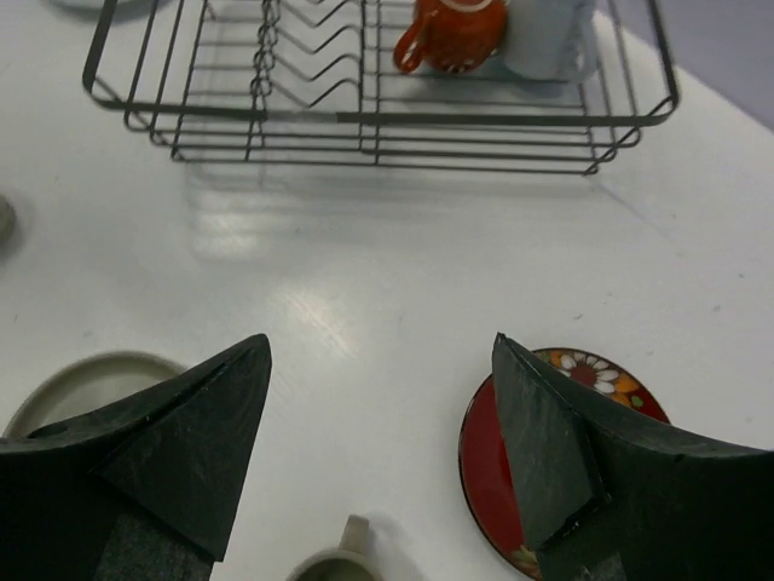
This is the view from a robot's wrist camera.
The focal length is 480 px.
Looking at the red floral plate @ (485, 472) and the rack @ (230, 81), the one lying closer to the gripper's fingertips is the red floral plate.
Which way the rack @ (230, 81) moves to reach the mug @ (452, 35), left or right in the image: right.
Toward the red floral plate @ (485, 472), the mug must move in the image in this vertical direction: down.
